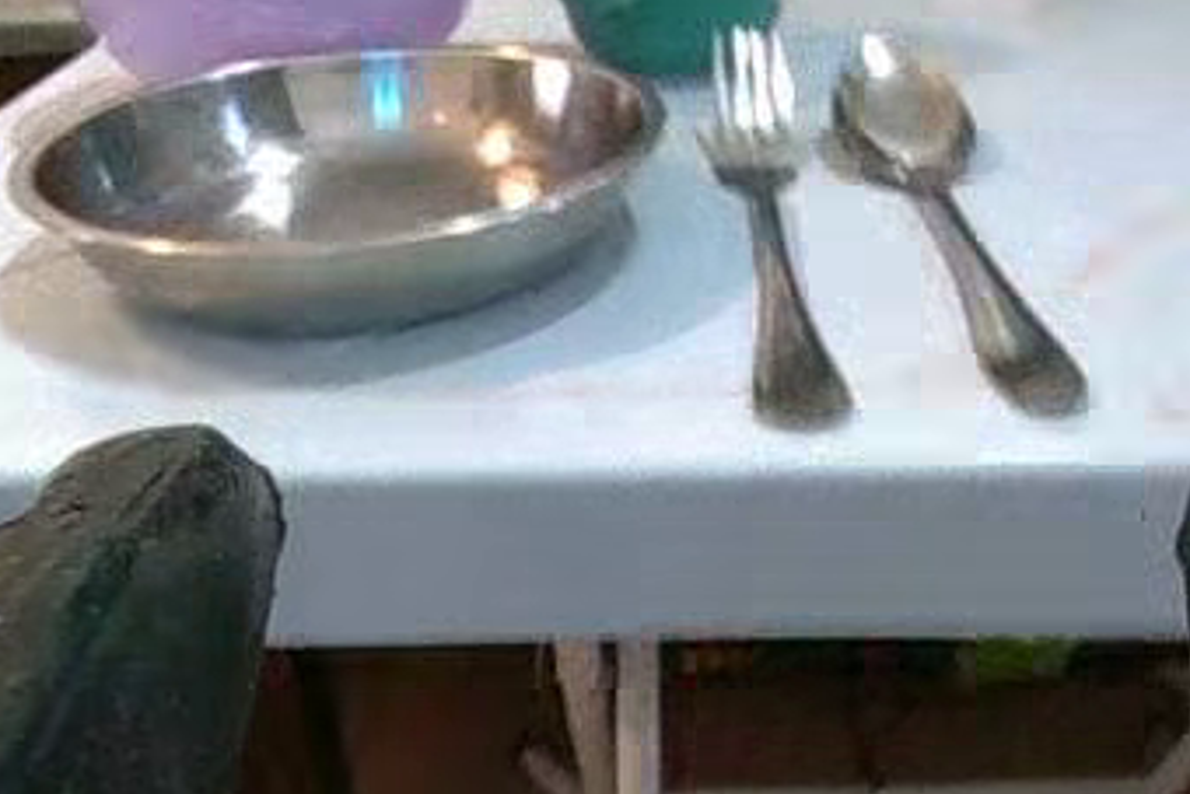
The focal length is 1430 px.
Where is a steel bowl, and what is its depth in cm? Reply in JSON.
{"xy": [386, 187], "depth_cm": 40.1}
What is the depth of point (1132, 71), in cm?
48.8
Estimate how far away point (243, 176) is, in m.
0.402
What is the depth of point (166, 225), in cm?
37.4
